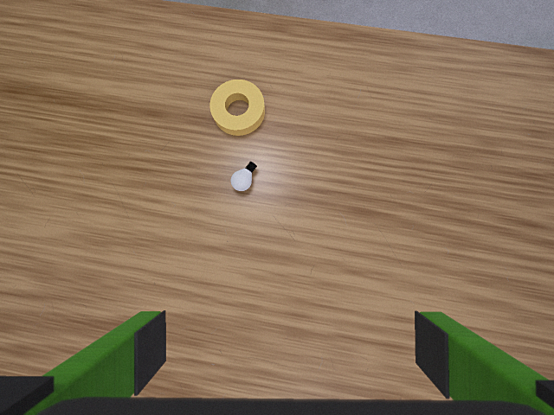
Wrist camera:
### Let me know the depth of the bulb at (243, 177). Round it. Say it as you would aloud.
seventeen inches

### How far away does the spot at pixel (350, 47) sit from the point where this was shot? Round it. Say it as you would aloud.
nineteen inches

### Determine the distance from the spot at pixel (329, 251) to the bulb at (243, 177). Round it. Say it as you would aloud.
six inches

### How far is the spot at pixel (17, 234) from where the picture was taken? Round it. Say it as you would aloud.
eighteen inches

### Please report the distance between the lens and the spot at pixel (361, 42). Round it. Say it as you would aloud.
nineteen inches

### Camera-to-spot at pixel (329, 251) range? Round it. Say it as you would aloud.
seventeen inches

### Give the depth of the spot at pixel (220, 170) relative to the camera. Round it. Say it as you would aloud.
eighteen inches

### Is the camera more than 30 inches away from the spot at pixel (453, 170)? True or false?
false

